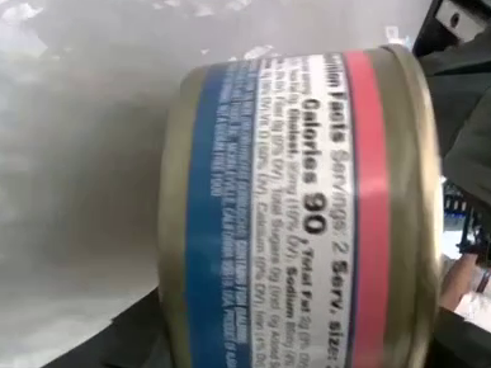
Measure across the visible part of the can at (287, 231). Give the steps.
Actual span ~ 4.3 cm
Opposite edges: (159, 231), (440, 231)
Apparent span = 440 - 159 = 281 px
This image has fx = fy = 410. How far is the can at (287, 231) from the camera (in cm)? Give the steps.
Distance from the camera = focal length * actual span / apparent span = 410 * 4.3 / 281 = 6.3 cm
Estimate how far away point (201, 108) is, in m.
0.070
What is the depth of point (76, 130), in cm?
8.5
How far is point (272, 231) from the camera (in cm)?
6.3
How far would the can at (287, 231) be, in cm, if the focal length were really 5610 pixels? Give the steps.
Distance from the camera = focal length * actual span / apparent span = 5610 * 4.3 / 281 = 85.8 cm
